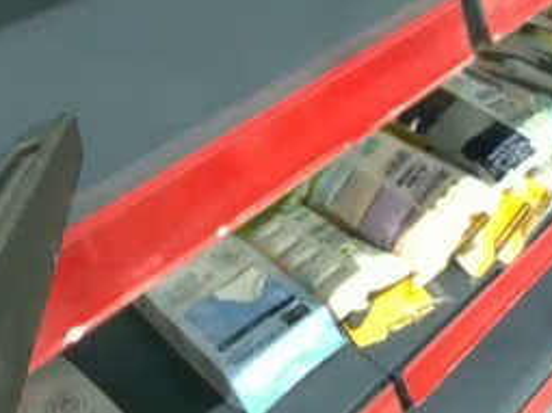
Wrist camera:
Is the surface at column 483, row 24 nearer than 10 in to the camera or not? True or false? false
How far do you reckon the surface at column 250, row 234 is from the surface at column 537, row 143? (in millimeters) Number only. 336
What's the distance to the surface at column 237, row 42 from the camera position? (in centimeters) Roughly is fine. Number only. 36
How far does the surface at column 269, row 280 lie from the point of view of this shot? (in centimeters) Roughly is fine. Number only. 74
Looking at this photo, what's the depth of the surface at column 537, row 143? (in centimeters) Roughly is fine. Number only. 78
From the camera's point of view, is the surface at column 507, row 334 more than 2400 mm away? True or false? false
